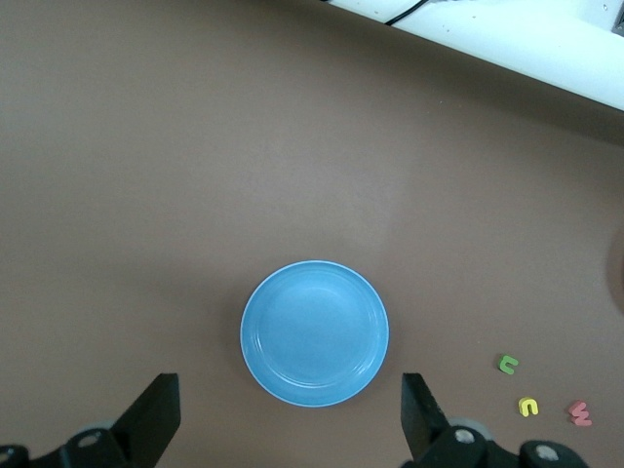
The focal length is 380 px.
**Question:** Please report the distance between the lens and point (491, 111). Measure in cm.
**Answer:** It's 53.6 cm away.

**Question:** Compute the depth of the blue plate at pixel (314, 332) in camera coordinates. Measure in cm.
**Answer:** Looks like 52.2 cm.

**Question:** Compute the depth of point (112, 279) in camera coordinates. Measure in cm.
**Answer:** Looks like 50.8 cm.

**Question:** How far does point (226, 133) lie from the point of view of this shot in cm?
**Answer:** Close to 51.3 cm.

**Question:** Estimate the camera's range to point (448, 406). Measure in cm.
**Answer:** It's about 54.1 cm away.

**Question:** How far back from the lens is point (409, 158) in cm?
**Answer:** 53.0 cm.

